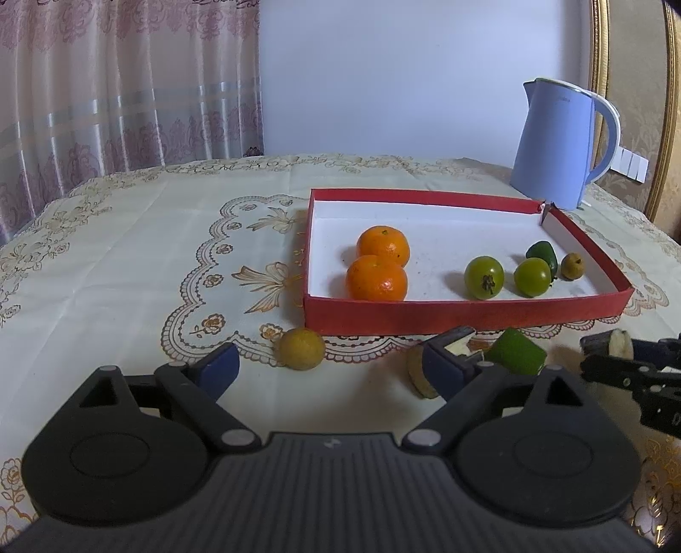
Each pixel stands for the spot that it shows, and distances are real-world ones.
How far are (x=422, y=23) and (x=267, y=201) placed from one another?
94.1cm

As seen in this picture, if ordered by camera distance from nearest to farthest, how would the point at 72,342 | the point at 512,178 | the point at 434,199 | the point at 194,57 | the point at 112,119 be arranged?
the point at 72,342, the point at 434,199, the point at 512,178, the point at 112,119, the point at 194,57

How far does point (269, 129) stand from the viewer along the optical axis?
3.940 ft

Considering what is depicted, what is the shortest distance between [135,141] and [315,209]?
0.751m

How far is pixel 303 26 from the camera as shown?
925mm

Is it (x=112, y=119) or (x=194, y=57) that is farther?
(x=194, y=57)

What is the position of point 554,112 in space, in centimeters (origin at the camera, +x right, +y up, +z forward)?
(37.7, 26.6, 39.1)

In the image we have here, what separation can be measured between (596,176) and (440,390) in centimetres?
57.3

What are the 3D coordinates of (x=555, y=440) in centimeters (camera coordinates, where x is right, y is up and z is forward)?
(4.9, -3.7, 4.9)

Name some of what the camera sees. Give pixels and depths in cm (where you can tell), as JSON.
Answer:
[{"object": "lace-patterned tablecloth", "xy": [127, 264]}, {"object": "small yellow fruit", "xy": [300, 349], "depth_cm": 17.4}, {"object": "blue kettle", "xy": [562, 145], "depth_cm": 40.8}, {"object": "red tray", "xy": [468, 316], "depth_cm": 19.4}]

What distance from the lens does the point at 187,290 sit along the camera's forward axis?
241mm

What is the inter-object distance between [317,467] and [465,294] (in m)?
0.222

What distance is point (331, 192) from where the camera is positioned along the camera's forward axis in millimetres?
338

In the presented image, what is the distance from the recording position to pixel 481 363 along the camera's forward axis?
0.319 feet

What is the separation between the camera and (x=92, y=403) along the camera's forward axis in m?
0.067

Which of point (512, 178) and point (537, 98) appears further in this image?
point (512, 178)

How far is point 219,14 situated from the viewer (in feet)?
2.636

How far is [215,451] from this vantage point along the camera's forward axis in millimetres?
59
